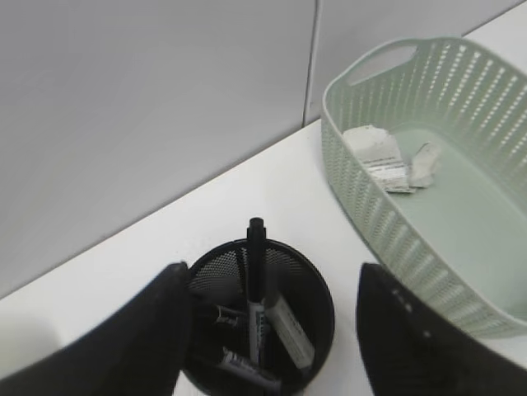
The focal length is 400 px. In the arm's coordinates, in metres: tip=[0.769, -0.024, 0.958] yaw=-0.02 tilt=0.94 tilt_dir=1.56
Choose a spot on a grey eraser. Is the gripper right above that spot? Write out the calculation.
Grey eraser: at (290, 331)
Spot straight below the gripper: (272, 361)
Offset right in the picture ≈ 0.009 m
Offset up in the picture ≈ 0.012 m
Picture right, in the arm's axes = (cos(yaw), sin(yaw)) = (cos(-0.02), sin(-0.02)) = (1.000, -0.020)
Picture up, in the arm's axes = (-sin(yaw), cos(yaw)) = (0.020, 1.000)
Move = offset right × picture right + offset up × picture up = 0.009 × (1.000, -0.020) + 0.012 × (0.020, 1.000) = (0.009, 0.012) m
Target = tip + move = (0.769, -0.024) + (0.009, 0.012) = (0.778, -0.012) m
Distance to move = √(0.009² + 0.012²) = 0.015 m
Lined up (within 0.02 m)? 0.015 < 0.02, so yes
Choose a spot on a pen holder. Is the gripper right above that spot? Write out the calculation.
Pen holder: at (317, 284)
Spot straight below the gripper: (272, 361)
Offset right in the picture ≈ 0.023 m
Offset up in the picture ≈ 0.035 m
Picture right, in the arm's axes = (cos(yaw), sin(yaw)) = (cos(-0.02), sin(-0.02)) = (1.000, -0.020)
Picture up, in the arm's axes = (-sin(yaw), cos(yaw)) = (0.020, 1.000)
Move = offset right × picture right + offset up × picture up = 0.023 × (1.000, -0.020) + 0.035 × (0.020, 1.000) = (0.024, 0.035) m
Target = tip + move = (0.769, -0.024) + (0.024, 0.035) = (0.793, 0.011) m
Distance to move = √(0.024² + 0.035²) = 0.042 m
Lined up (within 0.02 m)? 0.042 ≥ 0.02, so no
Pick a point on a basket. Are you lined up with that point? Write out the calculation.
Basket: at (460, 256)
Spot straight below the gripper: (272, 361)
Offset right in the picture ≈ 0.147 m
Offset up in the picture ≈ 0.092 m
Picture right, in the arm's axes = (cos(yaw), sin(yaw)) = (cos(-0.02), sin(-0.02)) = (1.000, -0.020)
Picture up, in the arm's axes = (-sin(yaw), cos(yaw)) = (0.020, 1.000)
Move = offset right × picture right + offset up × picture up = 0.147 × (1.000, -0.020) + 0.092 × (0.020, 1.000) = (0.149, 0.089) m
Target = tip + move = (0.769, -0.024) + (0.149, 0.089) = (0.918, 0.065) m
Distance to move = √(0.149² + 0.089²) = 0.174 m
Lined up (within 0.02 m)? 0.174 ≥ 0.02, so no
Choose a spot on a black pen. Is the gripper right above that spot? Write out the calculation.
Black pen: at (254, 280)
Spot straight below the gripper: (272, 361)
Offset right in the picture ≈ -0.009 m
Offset up in the picture ≈ 0.038 m
Picture right, in the arm's axes = (cos(yaw), sin(yaw)) = (cos(-0.02), sin(-0.02)) = (1.000, -0.020)
Picture up, in the arm's axes = (-sin(yaw), cos(yaw)) = (0.020, 1.000)
Move = offset right × picture right + offset up × picture up = -0.009 × (1.000, -0.020) + 0.038 × (0.020, 1.000) = (-0.008, 0.038) m
Target = tip + move = (0.769, -0.024) + (-0.008, 0.038) = (0.761, 0.014) m
Distance to move = √((-0.008)² + 0.038²) = 0.039 m
Lined up (within 0.02 m)? 0.039 ≥ 0.02, so no
